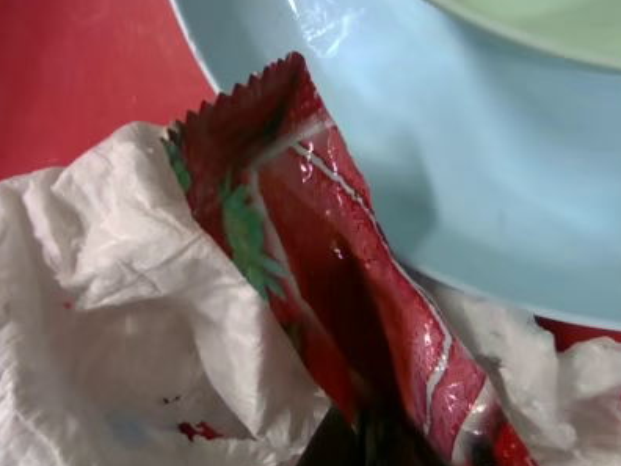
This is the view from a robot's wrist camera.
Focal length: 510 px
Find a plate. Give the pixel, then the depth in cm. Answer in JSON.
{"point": [570, 256], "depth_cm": 8.9}

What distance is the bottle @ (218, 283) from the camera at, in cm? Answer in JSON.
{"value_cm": null}

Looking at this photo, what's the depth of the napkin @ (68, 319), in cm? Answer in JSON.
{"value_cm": 8.4}

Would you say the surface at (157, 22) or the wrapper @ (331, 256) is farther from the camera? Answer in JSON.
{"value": "surface at (157, 22)"}

